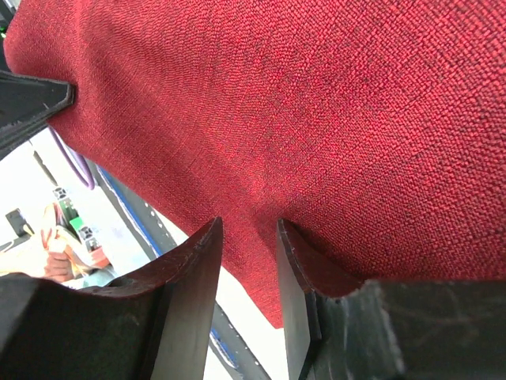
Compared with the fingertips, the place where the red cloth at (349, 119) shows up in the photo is higher.
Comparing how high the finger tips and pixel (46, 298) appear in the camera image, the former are higher.
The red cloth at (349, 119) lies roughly 3.0 inches from the fingertips.
